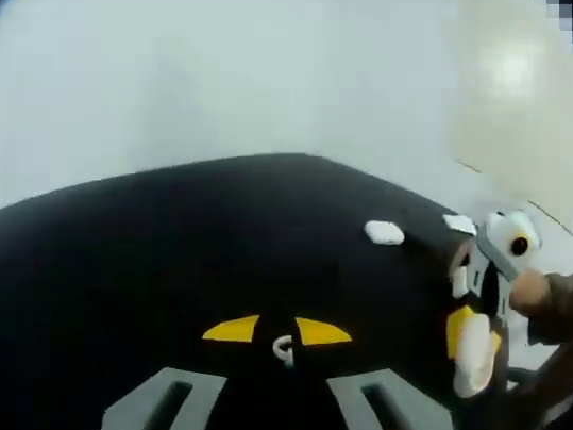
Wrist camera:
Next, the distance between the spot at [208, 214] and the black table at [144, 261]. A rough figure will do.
12 cm

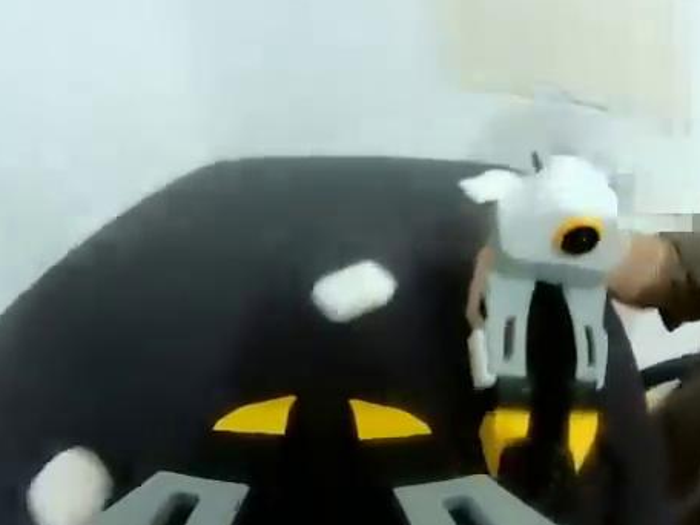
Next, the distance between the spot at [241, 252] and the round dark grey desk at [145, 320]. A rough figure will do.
13 cm

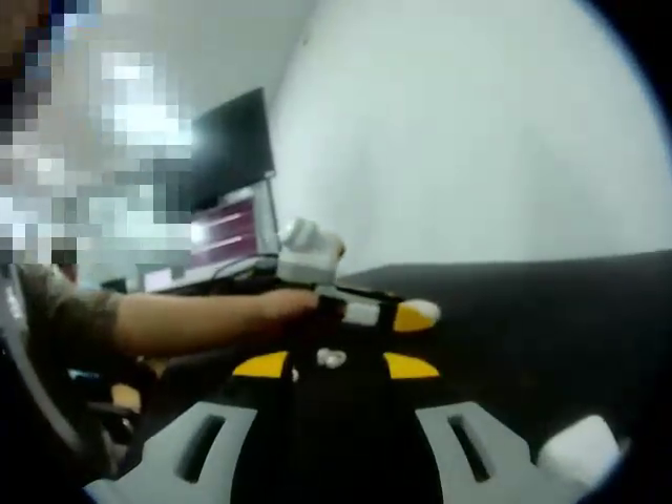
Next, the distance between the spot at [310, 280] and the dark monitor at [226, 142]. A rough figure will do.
70 cm

